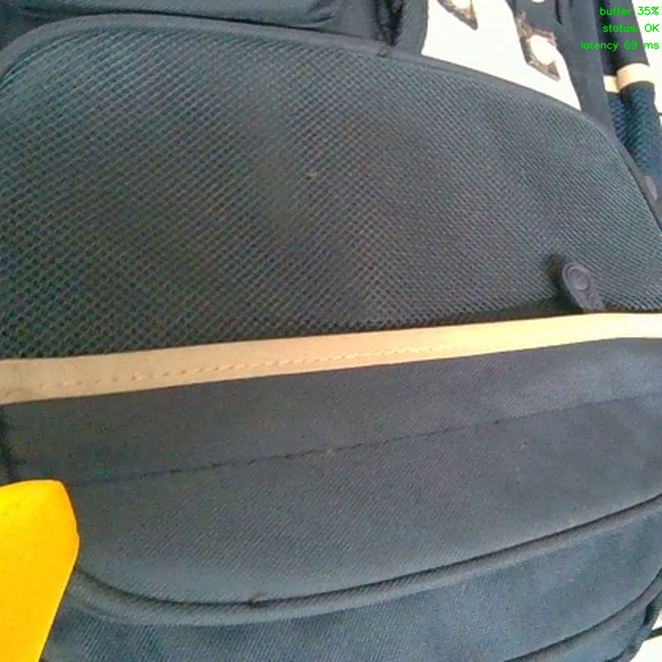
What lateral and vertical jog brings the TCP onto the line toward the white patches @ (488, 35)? 4.4 cm right; 5.0 cm up.
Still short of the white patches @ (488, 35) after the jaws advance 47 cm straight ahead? No.
